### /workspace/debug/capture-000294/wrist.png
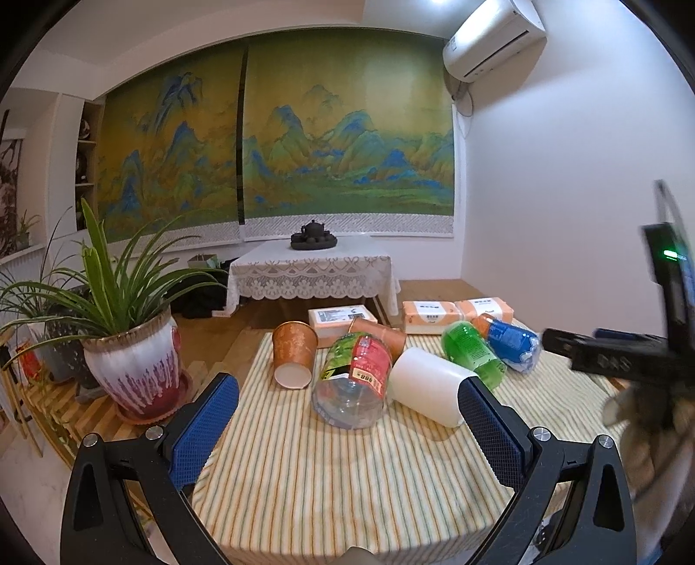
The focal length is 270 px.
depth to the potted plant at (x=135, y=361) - 24.0cm.
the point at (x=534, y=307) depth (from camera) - 111.4cm.
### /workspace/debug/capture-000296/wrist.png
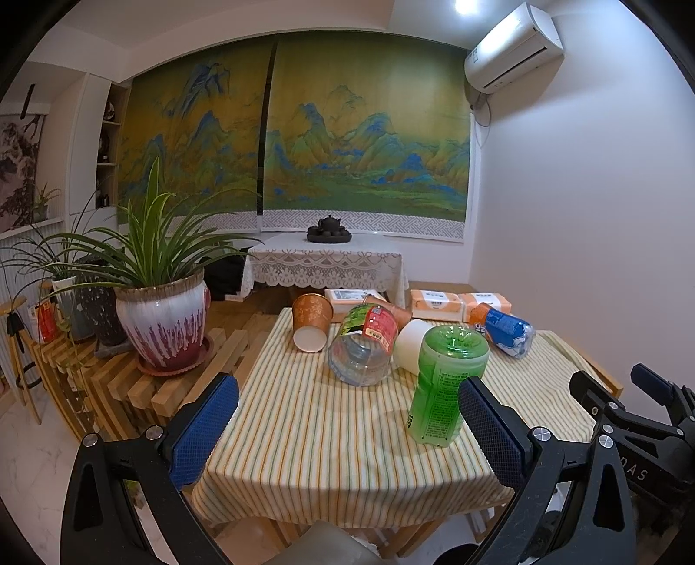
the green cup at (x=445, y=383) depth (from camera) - 21.6cm.
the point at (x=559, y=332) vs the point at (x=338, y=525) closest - The point at (x=338, y=525).
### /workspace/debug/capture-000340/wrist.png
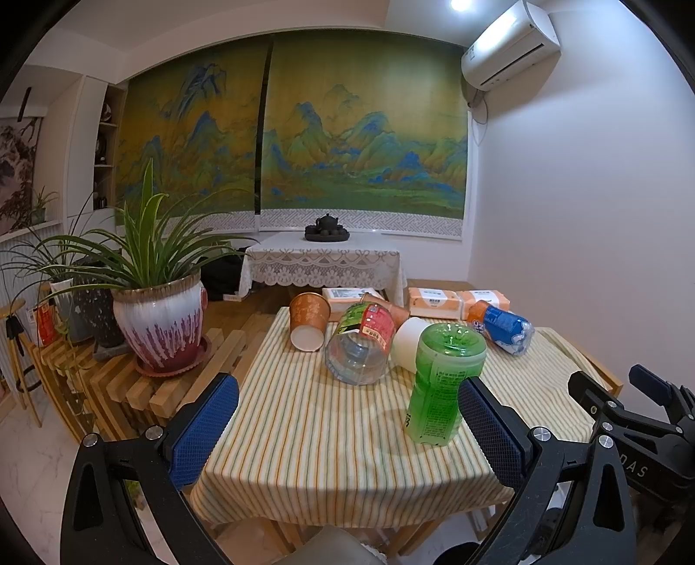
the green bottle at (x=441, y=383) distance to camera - 21.6cm.
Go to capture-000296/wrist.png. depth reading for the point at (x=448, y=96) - 147.4cm.
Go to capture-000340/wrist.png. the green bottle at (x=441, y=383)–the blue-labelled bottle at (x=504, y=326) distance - 27.5cm.
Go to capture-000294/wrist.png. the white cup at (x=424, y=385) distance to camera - 28.0cm.
